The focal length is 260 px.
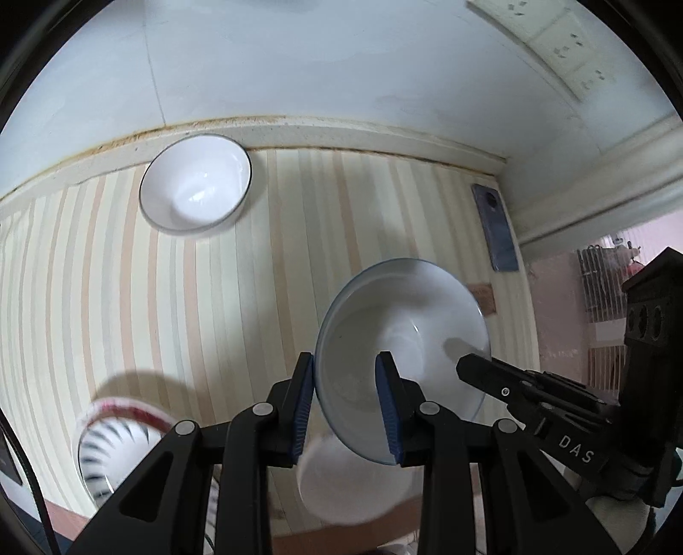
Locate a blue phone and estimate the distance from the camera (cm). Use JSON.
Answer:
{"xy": [495, 226], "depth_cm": 37.6}

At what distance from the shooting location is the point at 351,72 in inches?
7.84

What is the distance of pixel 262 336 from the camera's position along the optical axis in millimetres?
243

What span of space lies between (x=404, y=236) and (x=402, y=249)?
0.064ft

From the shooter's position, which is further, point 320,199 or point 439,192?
point 439,192

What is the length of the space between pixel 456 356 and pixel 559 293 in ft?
1.431

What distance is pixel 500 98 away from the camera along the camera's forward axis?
0.229 meters

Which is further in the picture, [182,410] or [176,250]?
[176,250]

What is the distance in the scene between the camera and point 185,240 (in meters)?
0.234

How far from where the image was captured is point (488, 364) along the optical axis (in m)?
0.138

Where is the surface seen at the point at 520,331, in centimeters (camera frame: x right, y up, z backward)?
(29.7, -7.0, -36.1)

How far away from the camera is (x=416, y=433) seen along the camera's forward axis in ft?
0.222

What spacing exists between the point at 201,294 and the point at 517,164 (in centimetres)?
55.6

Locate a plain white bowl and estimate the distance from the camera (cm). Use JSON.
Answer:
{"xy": [350, 483], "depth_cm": 23.4}

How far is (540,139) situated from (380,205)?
33.9cm

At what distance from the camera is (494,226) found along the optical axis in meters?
0.375

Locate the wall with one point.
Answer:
[299, 64]

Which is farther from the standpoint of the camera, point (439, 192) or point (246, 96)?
point (439, 192)

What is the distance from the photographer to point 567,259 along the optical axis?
367mm

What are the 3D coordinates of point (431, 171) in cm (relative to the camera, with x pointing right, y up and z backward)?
(13.6, 18.2, -35.9)
